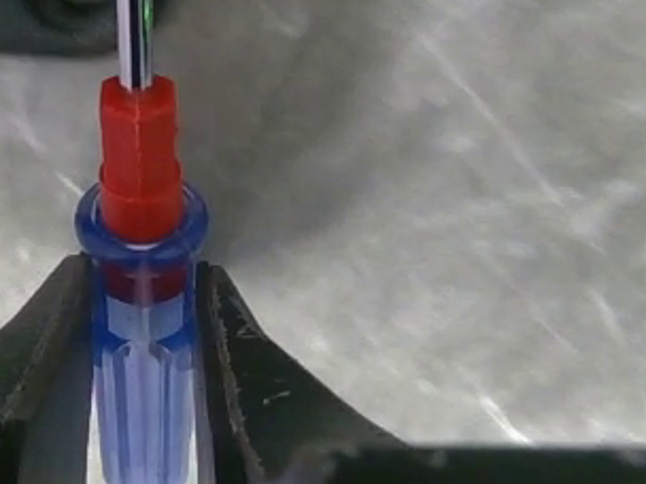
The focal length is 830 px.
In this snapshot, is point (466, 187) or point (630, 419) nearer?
point (466, 187)

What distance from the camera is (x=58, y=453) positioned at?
67mm

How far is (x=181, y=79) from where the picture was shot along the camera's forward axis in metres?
0.126

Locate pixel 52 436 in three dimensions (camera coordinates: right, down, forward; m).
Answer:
(-0.024, 0.017, 0.073)

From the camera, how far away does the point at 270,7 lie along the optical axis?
0.118 m

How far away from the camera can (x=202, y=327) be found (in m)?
0.112

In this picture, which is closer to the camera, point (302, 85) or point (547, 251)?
point (302, 85)

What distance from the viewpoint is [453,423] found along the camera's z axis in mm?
190

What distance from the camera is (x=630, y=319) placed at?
16.6 centimetres

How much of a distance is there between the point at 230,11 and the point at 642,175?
7.1 centimetres

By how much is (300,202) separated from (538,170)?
39 millimetres

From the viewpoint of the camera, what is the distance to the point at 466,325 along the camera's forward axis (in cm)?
16.7

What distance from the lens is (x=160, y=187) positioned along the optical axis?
0.389 feet

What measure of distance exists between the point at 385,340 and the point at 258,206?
4.3 cm

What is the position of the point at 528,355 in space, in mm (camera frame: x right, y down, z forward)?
(39, 22, 174)

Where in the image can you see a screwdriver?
[134,372]

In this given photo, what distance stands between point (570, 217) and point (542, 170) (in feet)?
0.039
